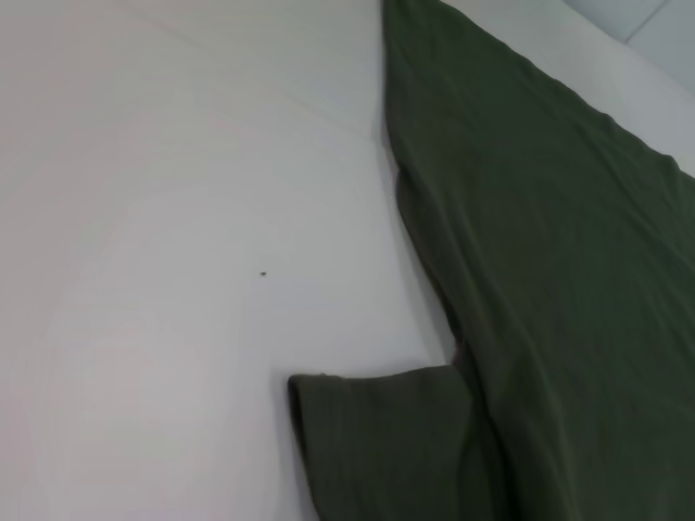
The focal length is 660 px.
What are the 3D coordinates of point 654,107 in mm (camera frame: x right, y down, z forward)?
(369, -185, 785)

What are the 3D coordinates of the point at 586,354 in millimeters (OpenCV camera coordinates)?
(129, 47, 348)

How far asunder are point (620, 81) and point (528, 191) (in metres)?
0.420

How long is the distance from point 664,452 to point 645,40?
2.478 ft

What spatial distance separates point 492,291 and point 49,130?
0.210m

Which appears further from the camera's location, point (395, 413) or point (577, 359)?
point (577, 359)

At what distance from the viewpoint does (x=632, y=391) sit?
1.154 ft

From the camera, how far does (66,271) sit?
8.15 inches

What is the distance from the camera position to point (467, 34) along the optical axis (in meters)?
0.546

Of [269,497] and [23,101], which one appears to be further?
[23,101]

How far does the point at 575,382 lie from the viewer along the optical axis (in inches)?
12.74

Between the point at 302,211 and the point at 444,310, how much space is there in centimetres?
8.1

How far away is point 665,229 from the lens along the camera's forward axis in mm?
543

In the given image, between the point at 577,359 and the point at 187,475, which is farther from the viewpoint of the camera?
the point at 577,359

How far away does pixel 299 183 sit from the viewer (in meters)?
0.305

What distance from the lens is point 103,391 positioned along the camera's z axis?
0.190 meters

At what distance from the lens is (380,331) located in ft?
0.897

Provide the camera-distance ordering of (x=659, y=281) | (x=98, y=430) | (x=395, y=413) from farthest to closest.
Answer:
(x=659, y=281) → (x=395, y=413) → (x=98, y=430)

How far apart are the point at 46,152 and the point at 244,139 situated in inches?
3.70

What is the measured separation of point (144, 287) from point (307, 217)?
9.4cm

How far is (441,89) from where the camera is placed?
461 millimetres

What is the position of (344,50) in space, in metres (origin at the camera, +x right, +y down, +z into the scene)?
(0.003, -0.136, 0.420)

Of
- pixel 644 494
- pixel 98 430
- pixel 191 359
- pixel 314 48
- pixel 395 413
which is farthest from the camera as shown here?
pixel 314 48
